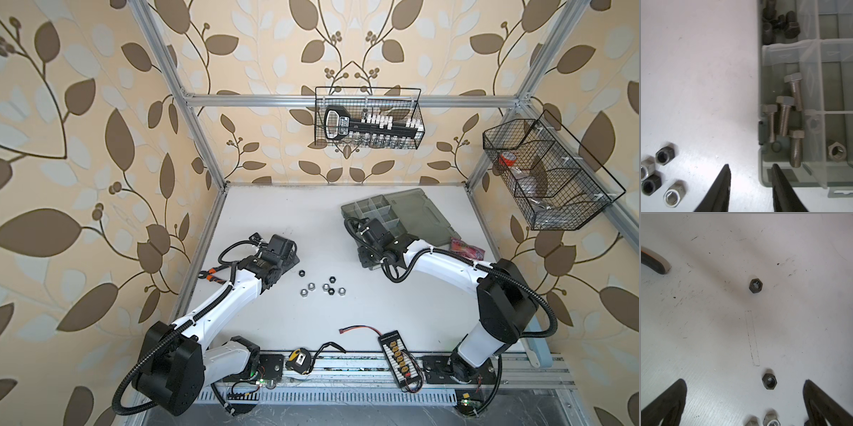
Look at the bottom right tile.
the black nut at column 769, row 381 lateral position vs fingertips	right by 4 centimetres
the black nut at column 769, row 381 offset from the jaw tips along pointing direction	7 centimetres
